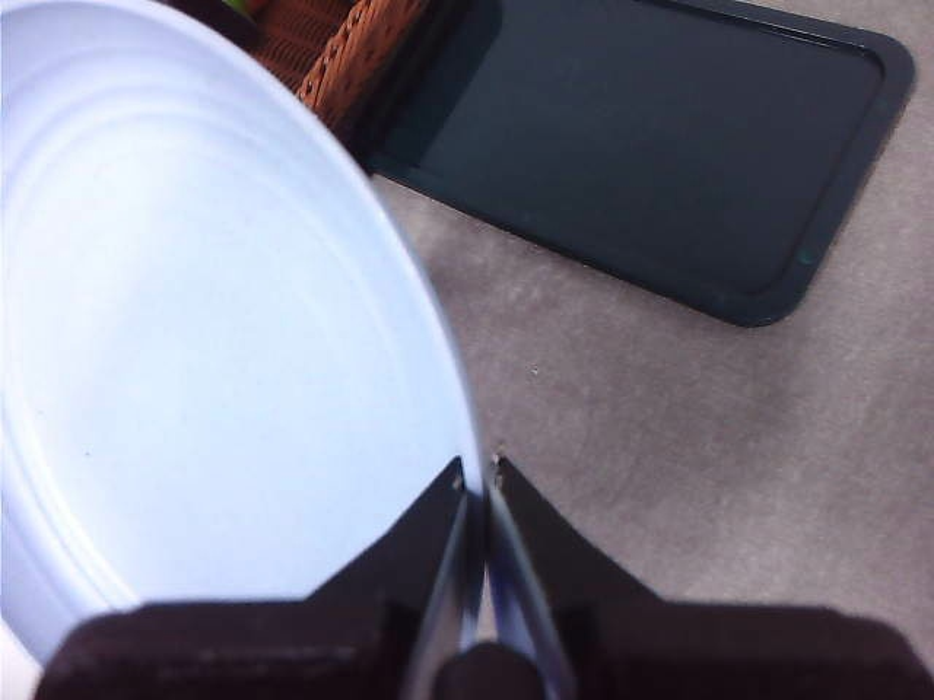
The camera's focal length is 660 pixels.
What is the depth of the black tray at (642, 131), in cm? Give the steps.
True span ≈ 26.6 cm
Edges: (424, 24), (854, 198)
Span in pixels = √((854 - 424)² + (198 - 24)²) = 464 px
Depth = focal length × true span / span in pixels = 660 × 26.6 / 464 = 37.8 cm
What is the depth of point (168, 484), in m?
0.183
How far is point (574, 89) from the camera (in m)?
0.370
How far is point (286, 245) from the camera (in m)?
0.150
